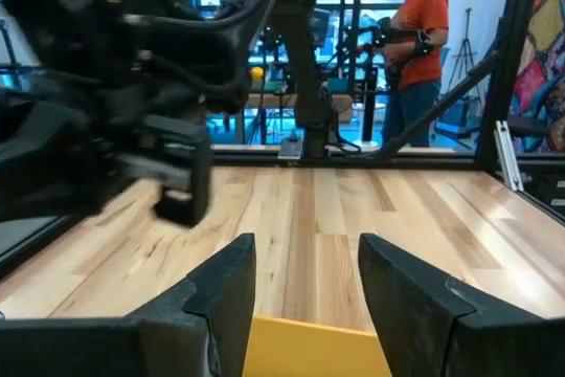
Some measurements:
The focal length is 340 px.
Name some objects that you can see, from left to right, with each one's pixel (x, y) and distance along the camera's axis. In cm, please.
yellow box: [276, 348]; 21.6 cm
black office chair: [520, 127]; 251.3 cm

